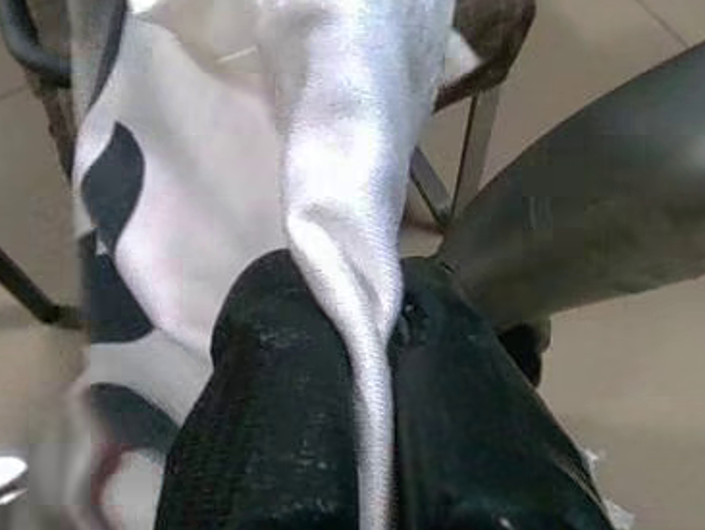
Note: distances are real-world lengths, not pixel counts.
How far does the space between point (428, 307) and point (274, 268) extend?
1.6 centimetres

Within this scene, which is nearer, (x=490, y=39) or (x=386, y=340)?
(x=386, y=340)

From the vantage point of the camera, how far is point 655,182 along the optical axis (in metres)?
0.36

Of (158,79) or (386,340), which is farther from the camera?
(158,79)

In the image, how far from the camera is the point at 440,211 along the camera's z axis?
3.161 feet

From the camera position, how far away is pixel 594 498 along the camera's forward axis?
65 mm

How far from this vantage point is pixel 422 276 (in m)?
0.08

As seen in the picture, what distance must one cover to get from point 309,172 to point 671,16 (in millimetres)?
1209

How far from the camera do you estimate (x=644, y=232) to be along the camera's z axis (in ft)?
1.24

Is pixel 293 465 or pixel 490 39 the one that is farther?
pixel 490 39

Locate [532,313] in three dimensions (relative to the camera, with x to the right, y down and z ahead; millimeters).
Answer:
(110, 31, 490)

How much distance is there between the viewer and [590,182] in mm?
388

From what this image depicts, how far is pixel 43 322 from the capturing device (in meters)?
0.92

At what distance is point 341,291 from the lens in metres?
0.07

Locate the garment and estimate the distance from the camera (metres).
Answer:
(326, 151), 0.078 metres

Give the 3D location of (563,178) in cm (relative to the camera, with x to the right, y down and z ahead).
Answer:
(10.7, -4.4, 40.2)

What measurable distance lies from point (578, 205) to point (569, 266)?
41 millimetres

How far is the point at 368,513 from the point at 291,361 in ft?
0.05
